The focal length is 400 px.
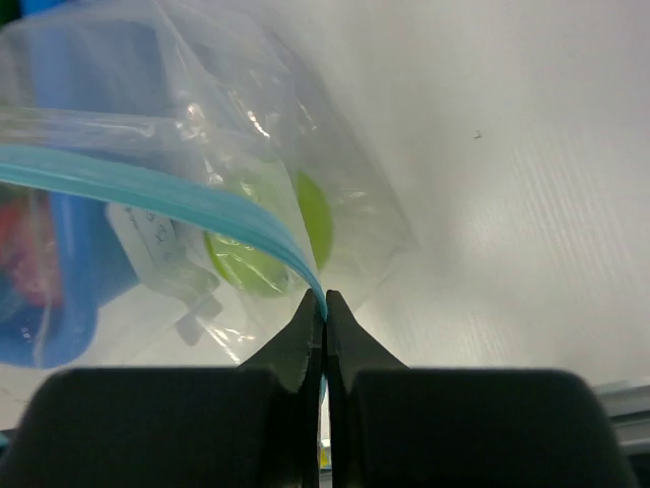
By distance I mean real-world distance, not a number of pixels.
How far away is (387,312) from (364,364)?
0.223 m

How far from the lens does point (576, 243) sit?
259 millimetres

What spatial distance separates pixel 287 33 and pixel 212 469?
31.2 centimetres

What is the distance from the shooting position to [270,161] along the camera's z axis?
0.972ft

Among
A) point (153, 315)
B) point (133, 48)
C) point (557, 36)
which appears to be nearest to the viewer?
point (557, 36)

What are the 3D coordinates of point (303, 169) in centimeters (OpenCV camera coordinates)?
(-1.9, -5.8, 29.3)

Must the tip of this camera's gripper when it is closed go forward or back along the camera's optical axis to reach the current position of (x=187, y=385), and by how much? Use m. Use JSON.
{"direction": "back", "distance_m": 0.116}

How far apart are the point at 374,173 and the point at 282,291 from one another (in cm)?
11.4

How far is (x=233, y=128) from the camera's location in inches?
11.63

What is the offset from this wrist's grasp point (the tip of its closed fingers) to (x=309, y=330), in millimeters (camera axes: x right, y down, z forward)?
(-3, 2, -46)

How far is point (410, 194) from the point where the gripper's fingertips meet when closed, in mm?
156

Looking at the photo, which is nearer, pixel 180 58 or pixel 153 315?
pixel 180 58

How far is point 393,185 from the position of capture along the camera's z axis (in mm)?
284

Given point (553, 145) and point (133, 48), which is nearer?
point (553, 145)

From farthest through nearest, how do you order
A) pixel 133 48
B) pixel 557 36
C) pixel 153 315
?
1. pixel 153 315
2. pixel 133 48
3. pixel 557 36

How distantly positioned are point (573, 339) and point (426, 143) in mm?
168

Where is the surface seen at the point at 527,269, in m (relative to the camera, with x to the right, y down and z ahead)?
(0.136, 0.015, 0.270)

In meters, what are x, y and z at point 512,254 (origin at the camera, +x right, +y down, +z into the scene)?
(0.125, 0.004, 0.271)

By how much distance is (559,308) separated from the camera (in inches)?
10.60

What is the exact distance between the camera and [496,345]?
284 millimetres

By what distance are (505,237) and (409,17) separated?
6.37 inches

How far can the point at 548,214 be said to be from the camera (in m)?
0.261

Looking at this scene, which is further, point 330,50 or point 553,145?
point 330,50

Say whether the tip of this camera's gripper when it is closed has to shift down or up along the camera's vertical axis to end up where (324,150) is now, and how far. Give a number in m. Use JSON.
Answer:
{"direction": "up", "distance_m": 0.090}

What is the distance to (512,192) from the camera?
26.4cm

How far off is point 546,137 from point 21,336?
349 millimetres

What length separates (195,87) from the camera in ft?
0.949
